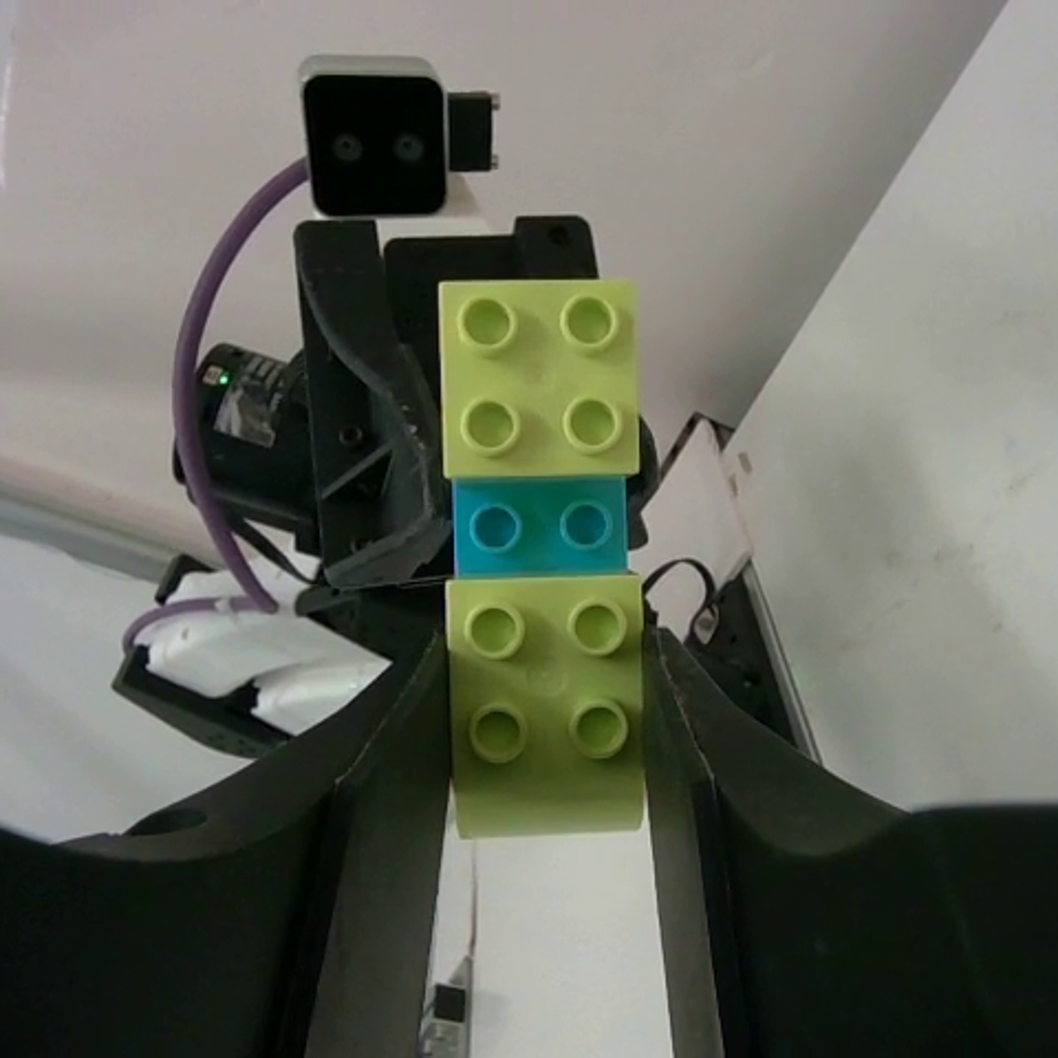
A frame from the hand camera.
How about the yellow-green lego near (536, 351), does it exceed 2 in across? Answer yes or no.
no
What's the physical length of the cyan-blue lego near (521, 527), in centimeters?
2.9 cm
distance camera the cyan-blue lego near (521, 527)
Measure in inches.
5.7 in
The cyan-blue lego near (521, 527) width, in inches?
0.6 in
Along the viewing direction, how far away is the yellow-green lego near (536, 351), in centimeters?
14.4 cm
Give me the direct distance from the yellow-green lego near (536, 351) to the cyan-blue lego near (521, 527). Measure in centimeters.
2.9 cm
